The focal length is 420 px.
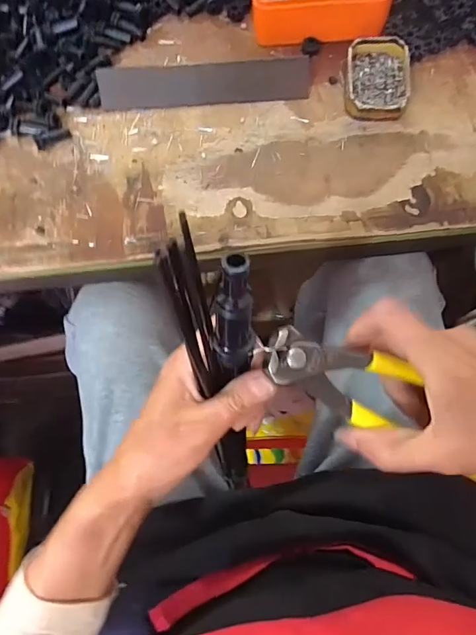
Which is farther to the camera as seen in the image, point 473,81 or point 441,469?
point 473,81

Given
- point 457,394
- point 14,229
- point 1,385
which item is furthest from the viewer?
point 1,385

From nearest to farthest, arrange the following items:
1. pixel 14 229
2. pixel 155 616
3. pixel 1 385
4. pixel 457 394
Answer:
1. pixel 457 394
2. pixel 155 616
3. pixel 14 229
4. pixel 1 385

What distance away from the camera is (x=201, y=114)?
0.447 m

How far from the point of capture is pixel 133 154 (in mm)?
432

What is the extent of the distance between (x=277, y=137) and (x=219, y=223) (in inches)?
4.45

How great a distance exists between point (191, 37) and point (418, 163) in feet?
0.943

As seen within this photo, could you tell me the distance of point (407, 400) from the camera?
25.8cm

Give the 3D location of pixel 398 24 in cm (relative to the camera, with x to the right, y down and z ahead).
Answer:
(16.9, -30.8, 44.2)

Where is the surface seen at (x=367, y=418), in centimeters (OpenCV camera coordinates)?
(7.4, 5.8, 24.1)

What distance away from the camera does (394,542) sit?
39.7 centimetres

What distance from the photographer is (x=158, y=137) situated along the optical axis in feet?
1.437

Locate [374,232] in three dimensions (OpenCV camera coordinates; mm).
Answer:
(129, -80, 397)

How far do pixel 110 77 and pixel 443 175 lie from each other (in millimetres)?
350

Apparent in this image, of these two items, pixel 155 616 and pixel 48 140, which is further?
pixel 48 140

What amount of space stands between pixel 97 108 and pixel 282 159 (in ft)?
0.671

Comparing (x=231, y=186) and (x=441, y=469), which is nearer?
(x=441, y=469)

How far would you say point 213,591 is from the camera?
0.391 m

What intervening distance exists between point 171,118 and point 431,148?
0.268 metres

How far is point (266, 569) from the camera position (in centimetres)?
40.5

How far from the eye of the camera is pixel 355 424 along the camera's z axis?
0.239 metres

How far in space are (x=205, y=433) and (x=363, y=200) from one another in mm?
282

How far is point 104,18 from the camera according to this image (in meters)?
0.459
